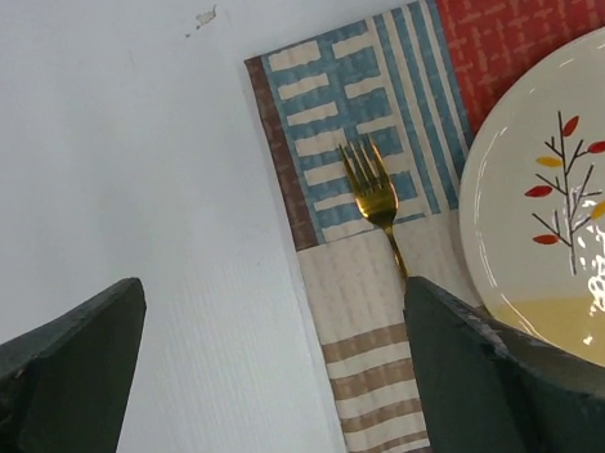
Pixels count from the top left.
<question>How far ahead of the fingertips, along the gripper's axis, is the plate at 573,182, in cm? Format: JSON</question>
<answer>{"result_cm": 11.7}</answer>
<question>Tell me which way, left or right, the TCP should go for the fork at 372,188. Format: JSON</question>
<answer>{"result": "right"}</answer>
<question>If the gripper were to line up with the plate at 573,182, would it shift left or right? Format: JSON</question>
<answer>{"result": "right"}</answer>
<question>Robot, how far forward along the gripper's axis is the placemat at 413,76 from your fingertips, in cm? Format: JSON</question>
<answer>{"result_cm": 18.3}</answer>
<question>Give the lateral move that would center the gripper on the placemat at 413,76. [cm] Format: JSON Positive means right.</question>
<answer>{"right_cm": 8.6}</answer>
